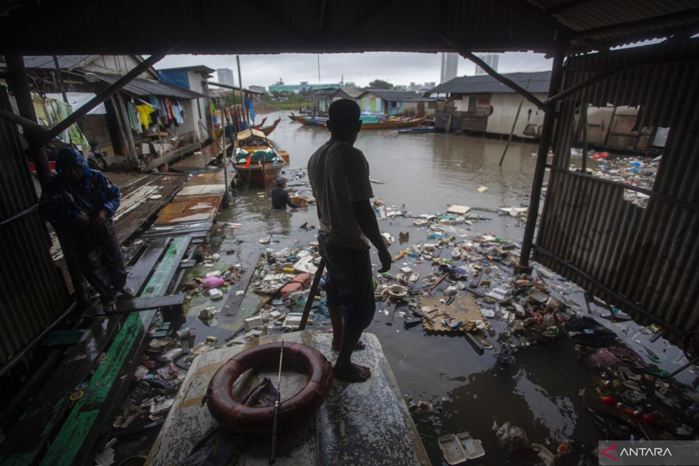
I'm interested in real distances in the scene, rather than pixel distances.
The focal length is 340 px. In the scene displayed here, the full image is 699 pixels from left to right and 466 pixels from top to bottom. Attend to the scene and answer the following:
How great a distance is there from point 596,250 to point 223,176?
10871 mm

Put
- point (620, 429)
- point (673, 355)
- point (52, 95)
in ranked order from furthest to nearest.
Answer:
point (52, 95) > point (673, 355) > point (620, 429)

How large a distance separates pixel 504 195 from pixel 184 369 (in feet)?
32.6

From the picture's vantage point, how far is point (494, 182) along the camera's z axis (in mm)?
12266

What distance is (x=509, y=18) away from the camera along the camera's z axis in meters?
4.11

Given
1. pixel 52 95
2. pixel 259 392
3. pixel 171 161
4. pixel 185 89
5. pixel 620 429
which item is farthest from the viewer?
pixel 185 89

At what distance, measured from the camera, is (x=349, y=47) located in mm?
4016

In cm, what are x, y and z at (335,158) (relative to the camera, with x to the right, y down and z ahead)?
(-9, -50, 227)

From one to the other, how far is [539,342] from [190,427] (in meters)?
3.87

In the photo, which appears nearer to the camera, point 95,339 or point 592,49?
point 95,339

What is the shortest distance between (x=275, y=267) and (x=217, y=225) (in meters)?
2.96

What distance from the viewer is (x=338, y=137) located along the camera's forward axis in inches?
95.0

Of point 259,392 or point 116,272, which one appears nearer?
point 259,392

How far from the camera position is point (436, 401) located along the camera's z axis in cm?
341

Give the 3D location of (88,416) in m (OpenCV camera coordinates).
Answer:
(-2.11, 1.48, 2.76)

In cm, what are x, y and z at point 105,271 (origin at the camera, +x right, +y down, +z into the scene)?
(-296, 46, 413)

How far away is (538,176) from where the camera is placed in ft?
16.9

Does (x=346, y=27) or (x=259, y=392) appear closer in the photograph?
(x=259, y=392)

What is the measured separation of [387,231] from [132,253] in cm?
503

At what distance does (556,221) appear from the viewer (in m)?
4.93

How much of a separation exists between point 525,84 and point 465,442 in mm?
26269

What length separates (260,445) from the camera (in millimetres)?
2154

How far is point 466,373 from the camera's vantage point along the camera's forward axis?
148 inches
